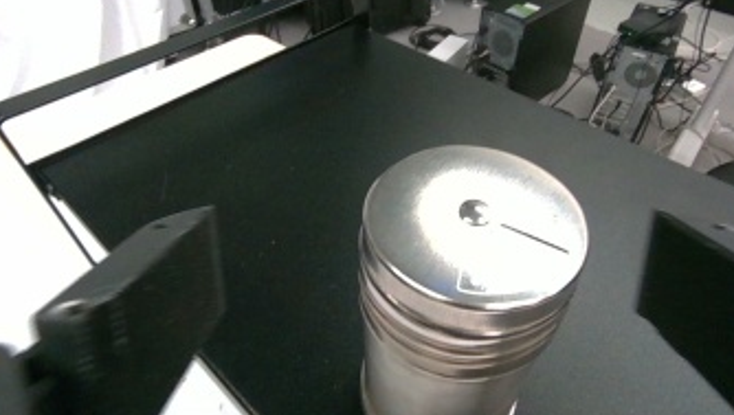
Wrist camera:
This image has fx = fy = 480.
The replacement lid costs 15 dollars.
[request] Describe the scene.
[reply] A shiny metal container with a round lid stands on a black tabletop between two dark gripper fingers. Behind the table, there is dark equipment and a tangle of cables on the floor.
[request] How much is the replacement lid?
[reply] The replacement lid costs 15 dollars.
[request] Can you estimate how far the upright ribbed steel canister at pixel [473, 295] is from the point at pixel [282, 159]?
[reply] Around 0.16 m
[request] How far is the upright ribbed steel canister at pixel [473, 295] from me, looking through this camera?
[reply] Around 0.07 m
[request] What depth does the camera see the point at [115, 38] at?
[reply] Around 1.53 m
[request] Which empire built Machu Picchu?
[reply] Machu Picchu was built by the Inca Empire.
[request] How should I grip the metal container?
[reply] Around its sides, keeping it upright.
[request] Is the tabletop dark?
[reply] Yes, it's black.
